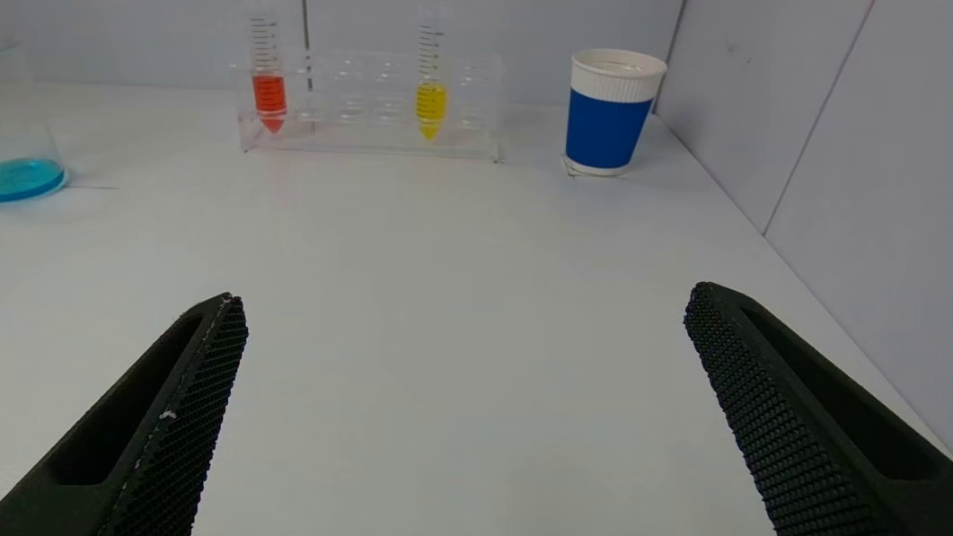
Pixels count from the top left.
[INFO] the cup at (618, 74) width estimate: 6.3 centimetres.
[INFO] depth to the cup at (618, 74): 45.5 centimetres.
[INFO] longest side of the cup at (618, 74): 10.8 centimetres.
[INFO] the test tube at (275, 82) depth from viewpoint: 51.5 centimetres.
